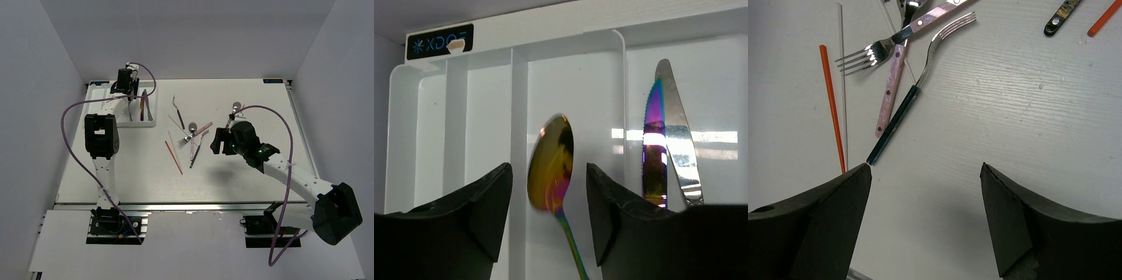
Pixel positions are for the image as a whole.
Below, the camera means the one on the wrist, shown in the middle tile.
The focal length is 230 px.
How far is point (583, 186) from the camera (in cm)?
10.2
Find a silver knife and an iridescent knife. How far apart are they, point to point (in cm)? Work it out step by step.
Silver knife: pixel (681, 151), depth: about 18.9 cm
Iridescent knife: pixel (655, 145), depth: about 19.5 cm
Offset in the image plane: about 2.0 cm
Depth offset = 19.5 - 18.9 = 0.6 cm
Straight-line distance = sqrt(offset in the image plane^2 + depth offset^2) = sqrt(2.0^2 + 0.6^2) = 2.1 cm
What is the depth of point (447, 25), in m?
0.289
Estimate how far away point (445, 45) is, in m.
0.288
